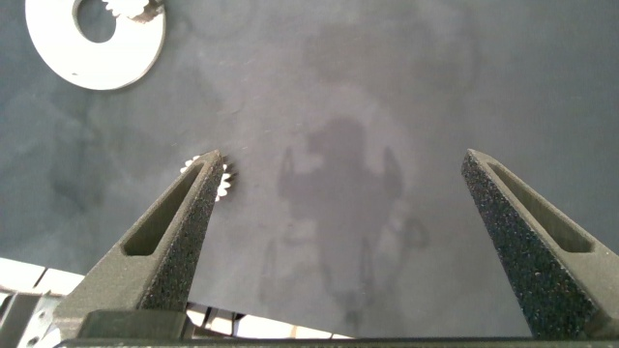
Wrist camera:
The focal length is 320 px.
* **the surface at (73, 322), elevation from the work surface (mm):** 283
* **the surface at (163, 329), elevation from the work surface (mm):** 283
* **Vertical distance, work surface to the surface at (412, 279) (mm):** 0
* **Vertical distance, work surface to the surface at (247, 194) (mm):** 0
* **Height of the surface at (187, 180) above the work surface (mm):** 235
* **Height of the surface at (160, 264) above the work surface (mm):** 268
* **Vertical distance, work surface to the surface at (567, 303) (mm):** 268
